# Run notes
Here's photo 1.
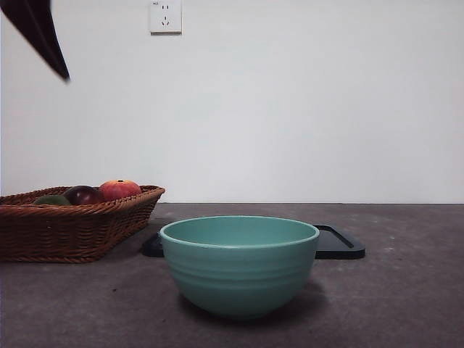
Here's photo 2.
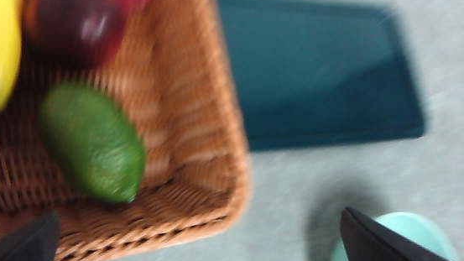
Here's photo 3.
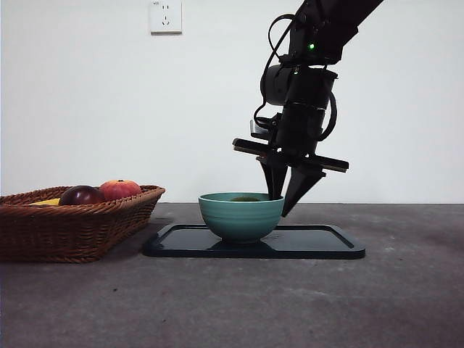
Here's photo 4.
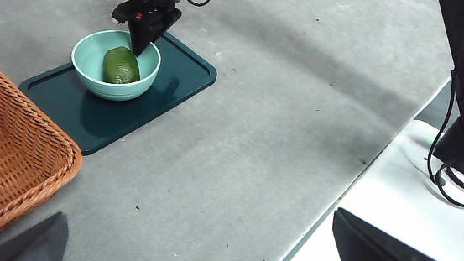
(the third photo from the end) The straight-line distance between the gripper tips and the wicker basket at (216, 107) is 151 millimetres.
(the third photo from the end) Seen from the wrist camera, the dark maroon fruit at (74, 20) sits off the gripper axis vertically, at 51 millimetres up.
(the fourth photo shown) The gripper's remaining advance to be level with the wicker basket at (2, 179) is 286 millimetres.
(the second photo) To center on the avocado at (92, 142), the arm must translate left.
